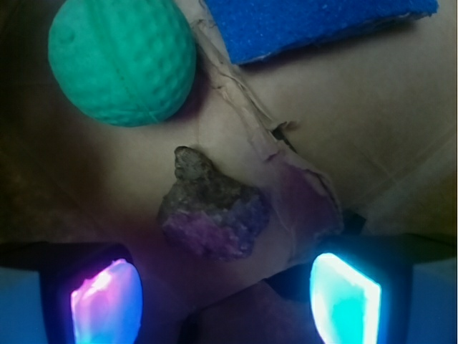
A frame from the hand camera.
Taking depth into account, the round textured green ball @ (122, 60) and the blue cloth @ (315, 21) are 5 cm apart.
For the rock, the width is 3 cm.
